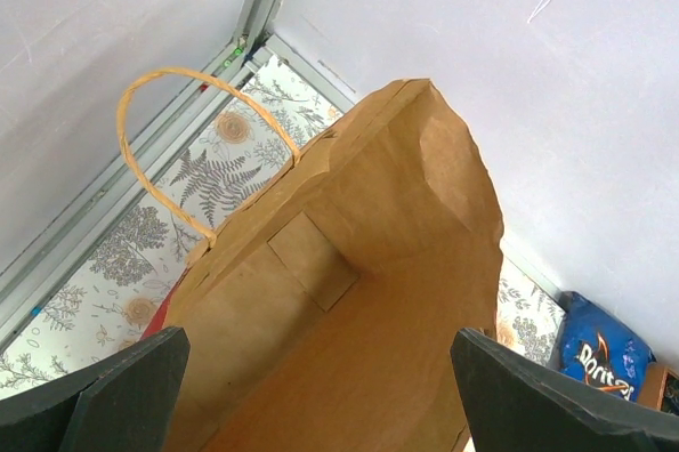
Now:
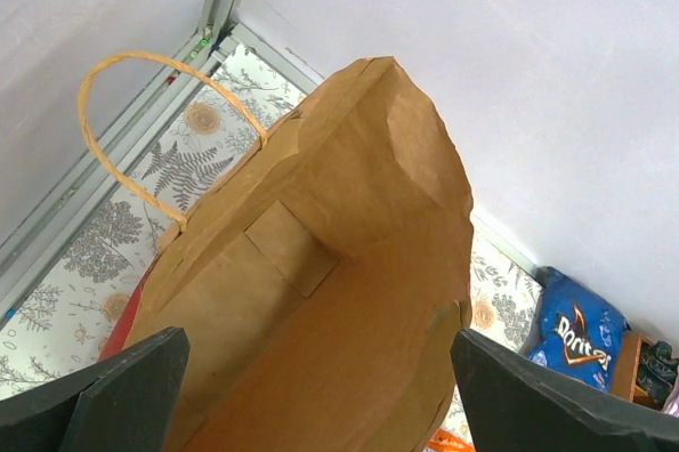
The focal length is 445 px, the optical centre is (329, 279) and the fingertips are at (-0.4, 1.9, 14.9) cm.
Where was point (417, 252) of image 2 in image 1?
[441, 274]
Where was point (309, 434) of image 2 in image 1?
out of view
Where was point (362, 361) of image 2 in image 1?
[380, 381]
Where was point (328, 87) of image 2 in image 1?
[362, 107]
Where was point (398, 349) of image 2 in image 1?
[418, 372]
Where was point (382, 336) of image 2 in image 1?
[402, 356]
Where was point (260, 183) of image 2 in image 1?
[289, 199]
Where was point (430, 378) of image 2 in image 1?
[450, 405]
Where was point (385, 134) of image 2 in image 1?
[416, 154]
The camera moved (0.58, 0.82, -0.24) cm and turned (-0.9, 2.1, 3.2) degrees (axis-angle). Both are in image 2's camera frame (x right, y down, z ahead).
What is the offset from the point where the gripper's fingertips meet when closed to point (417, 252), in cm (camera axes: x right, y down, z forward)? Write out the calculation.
Match in image 1: (441, 274)
Lens distortion: small
Without the rotation = (441, 274) rotated by (0.9, -2.1, -3.2) degrees = (423, 261)
Shift in y = 261 - 252 = 9 px, too small to triangulate
Estimated depth ≈ 38.0 cm
Right of the camera = (x - centre x) × depth / focal length = (417 - 329) × 38.0 / 445 = 7.5 cm
Down from the camera = (y - centre y) × depth / focal length = (252 - 279) × 38.0 / 445 = -2.3 cm
Offset = (right, down, depth) - fingertips = (7.5, -2.3, 38.0) - (-0.4, 1.9, 14.9) = (7.9, -4.2, 23.1) cm
Between the fingers? no
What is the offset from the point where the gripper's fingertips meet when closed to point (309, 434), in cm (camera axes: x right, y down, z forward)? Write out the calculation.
Match in image 1: out of view, so can't triangulate
Estimated depth ≈ 34.4 cm
Right of the camera = (x - centre x) × depth / focal length = (309 - 329) × 34.4 / 445 = -1.5 cm
Down from the camera = (y - centre y) × depth / focal length = (434 - 279) × 34.4 / 445 = 12.0 cm
Offset = (right, down, depth) - fingertips = (-1.5, 12.0, 34.4) - (-0.4, 1.9, 14.9) = (-1.1, 10.1, 19.5) cm
Between the fingers? no
